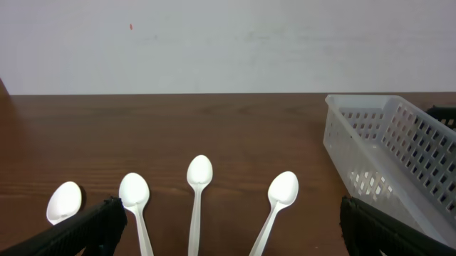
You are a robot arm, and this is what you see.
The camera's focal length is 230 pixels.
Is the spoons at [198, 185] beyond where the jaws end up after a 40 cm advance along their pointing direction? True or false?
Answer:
False.
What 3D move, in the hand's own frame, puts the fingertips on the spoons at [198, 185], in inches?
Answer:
Move 1.7 in left, 5.5 in down and 7.2 in forward.
